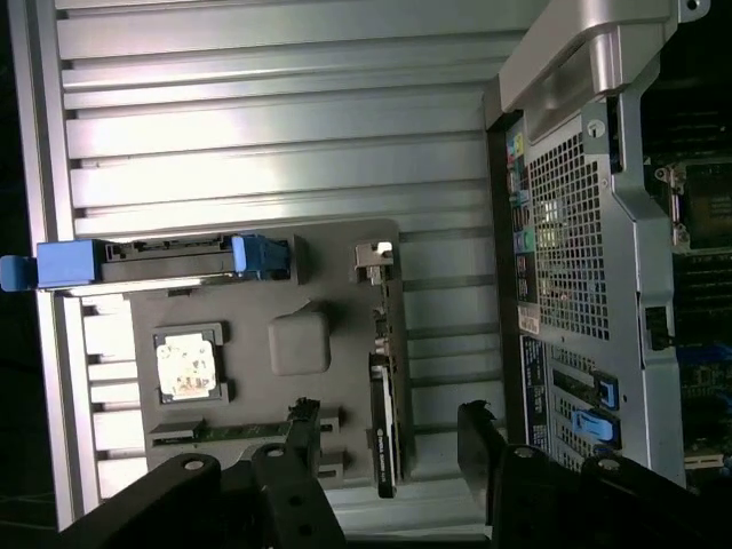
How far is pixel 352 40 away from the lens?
0.364 meters

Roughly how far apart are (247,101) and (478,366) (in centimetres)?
29.1

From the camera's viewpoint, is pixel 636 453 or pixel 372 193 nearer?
pixel 636 453

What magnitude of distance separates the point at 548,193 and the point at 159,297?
0.298m

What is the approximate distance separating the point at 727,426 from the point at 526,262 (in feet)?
0.726

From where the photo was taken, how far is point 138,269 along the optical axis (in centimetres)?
21.0

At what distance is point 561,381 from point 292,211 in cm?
24.8

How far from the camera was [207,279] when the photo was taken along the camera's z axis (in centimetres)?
21.4

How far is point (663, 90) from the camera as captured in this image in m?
0.351

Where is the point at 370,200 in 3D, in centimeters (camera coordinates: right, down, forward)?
(0.4, -6.6, 37.2)

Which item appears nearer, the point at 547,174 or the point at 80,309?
the point at 547,174

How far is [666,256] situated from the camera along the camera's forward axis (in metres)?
0.201

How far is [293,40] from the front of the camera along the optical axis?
0.364 meters

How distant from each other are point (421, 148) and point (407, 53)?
0.077 meters

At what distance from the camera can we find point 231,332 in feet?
1.187

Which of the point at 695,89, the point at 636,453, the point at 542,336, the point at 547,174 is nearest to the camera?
the point at 636,453

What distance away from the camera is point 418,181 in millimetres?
372

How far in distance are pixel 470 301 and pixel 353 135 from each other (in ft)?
0.550

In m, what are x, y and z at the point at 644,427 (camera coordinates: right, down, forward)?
(0.128, 0.067, 0.204)

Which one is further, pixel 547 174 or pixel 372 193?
pixel 372 193

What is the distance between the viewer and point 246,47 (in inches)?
14.36

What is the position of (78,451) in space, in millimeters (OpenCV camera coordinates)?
(-240, 143, 373)

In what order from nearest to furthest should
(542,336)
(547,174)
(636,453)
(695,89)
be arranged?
(636,453) → (547,174) → (542,336) → (695,89)
